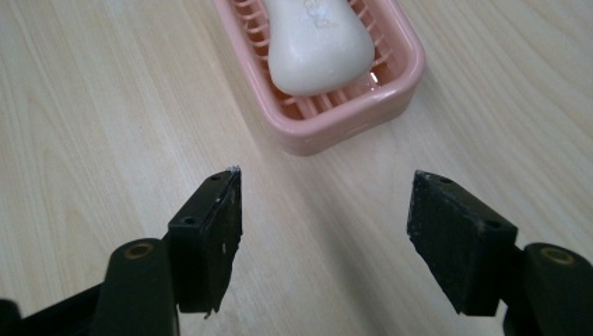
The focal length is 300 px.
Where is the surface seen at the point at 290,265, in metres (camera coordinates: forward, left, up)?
(0.162, 0.003, -0.052)

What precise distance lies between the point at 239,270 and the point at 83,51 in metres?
0.178

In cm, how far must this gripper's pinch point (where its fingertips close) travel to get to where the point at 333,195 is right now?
5.7

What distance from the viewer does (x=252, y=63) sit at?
150 mm

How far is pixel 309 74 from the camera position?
0.136 meters

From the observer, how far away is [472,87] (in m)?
0.171

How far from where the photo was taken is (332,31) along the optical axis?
132 millimetres

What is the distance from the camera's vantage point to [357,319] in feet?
0.506

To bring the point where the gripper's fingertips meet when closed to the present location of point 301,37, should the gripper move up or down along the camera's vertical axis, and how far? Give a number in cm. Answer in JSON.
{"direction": "up", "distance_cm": 6.6}

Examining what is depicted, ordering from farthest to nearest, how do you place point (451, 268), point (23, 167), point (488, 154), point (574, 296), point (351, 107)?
1. point (23, 167)
2. point (488, 154)
3. point (351, 107)
4. point (451, 268)
5. point (574, 296)

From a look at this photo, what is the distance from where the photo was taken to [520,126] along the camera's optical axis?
16.4 cm

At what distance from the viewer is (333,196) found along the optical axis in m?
0.167

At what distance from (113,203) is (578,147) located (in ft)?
0.851

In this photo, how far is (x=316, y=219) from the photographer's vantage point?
16.6 cm

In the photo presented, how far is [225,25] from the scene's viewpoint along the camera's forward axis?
156mm

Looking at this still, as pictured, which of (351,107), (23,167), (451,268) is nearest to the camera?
(451,268)

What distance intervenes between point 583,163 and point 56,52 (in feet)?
1.063

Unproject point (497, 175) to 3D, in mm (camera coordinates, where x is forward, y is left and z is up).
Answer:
(161, -108, -4)

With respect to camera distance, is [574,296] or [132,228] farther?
[132,228]

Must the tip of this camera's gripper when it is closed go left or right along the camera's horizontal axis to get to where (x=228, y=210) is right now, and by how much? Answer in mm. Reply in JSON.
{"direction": "left", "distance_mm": 28}

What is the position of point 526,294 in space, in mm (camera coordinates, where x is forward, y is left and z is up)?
(60, -46, -25)

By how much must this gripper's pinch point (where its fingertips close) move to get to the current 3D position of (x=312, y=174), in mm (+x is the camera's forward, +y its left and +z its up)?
(58, -1, 5)

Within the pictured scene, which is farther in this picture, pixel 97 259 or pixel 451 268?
pixel 97 259

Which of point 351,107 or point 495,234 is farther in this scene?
point 351,107

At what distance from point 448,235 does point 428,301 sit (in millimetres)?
92

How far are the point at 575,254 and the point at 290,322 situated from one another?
128 millimetres

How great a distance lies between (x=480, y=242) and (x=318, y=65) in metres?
0.096
